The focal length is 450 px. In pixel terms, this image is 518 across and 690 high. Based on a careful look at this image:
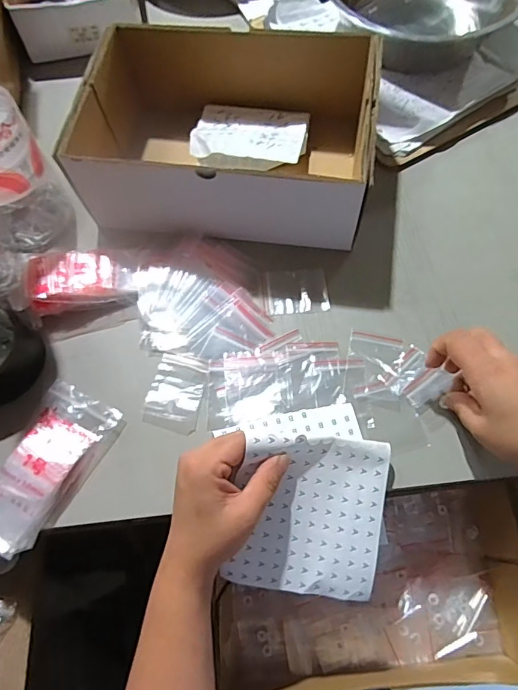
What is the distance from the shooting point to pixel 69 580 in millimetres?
705

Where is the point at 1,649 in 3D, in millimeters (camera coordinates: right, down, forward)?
(-238, 282, 413)

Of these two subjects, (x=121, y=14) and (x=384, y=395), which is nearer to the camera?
(x=384, y=395)

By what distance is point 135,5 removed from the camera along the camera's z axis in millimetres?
620

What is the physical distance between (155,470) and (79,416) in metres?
0.085

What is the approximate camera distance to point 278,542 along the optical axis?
0.362m

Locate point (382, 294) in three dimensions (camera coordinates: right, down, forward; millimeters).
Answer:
(126, -51, 459)

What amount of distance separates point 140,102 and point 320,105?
21.7 cm

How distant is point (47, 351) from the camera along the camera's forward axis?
45.5 centimetres

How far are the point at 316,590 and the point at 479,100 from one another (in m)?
0.560

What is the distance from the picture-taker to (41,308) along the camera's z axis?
44.9cm

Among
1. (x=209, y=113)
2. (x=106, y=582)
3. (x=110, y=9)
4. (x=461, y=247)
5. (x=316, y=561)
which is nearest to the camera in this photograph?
(x=316, y=561)

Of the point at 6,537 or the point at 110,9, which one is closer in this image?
the point at 6,537

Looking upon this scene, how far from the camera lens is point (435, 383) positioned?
1.334 feet

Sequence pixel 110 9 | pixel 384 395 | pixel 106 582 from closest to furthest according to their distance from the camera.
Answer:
pixel 384 395
pixel 110 9
pixel 106 582

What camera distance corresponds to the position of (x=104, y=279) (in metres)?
0.459

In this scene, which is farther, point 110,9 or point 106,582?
point 106,582

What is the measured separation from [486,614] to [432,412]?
236 mm

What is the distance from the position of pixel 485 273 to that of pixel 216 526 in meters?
0.363

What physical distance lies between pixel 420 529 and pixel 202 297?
1.081ft

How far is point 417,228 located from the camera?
49.0cm

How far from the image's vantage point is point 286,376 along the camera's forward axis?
423mm

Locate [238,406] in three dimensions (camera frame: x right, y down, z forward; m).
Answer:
(-0.018, 0.055, 0.407)
